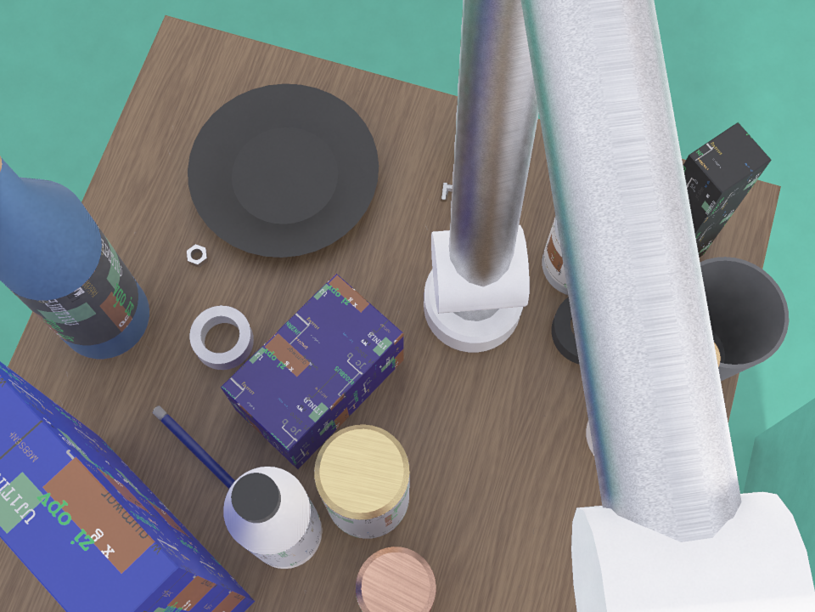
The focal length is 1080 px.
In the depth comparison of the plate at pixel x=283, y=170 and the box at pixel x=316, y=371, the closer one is the box.
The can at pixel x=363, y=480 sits 29 in from the camera.
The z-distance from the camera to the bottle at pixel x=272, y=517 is 27 in.
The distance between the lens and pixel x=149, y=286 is 36 in.
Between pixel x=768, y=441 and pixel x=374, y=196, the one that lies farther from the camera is pixel x=768, y=441.
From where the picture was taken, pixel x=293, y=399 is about 32 in away.
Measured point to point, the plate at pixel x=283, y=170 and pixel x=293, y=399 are 9 in apart.
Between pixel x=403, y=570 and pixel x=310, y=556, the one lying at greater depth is pixel x=310, y=556.
